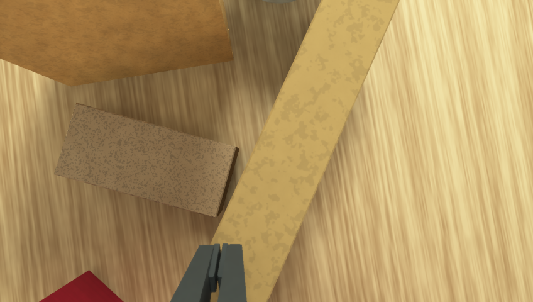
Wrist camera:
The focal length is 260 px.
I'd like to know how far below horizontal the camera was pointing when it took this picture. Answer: 87 degrees
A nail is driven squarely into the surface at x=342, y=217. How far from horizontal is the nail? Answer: 90 degrees
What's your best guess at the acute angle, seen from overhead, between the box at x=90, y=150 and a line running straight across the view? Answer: 15 degrees
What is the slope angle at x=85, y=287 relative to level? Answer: 90 degrees
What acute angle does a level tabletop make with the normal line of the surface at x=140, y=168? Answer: 90 degrees
